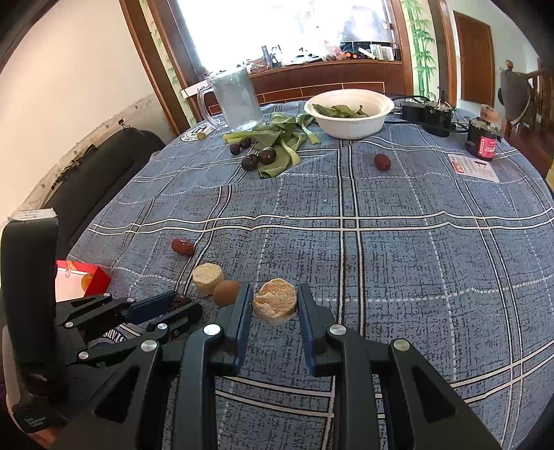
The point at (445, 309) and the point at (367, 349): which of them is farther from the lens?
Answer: The point at (445, 309).
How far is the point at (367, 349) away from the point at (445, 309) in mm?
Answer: 100 mm.
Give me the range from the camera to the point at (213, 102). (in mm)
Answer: 1023 mm.
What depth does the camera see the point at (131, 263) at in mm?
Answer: 234 mm.
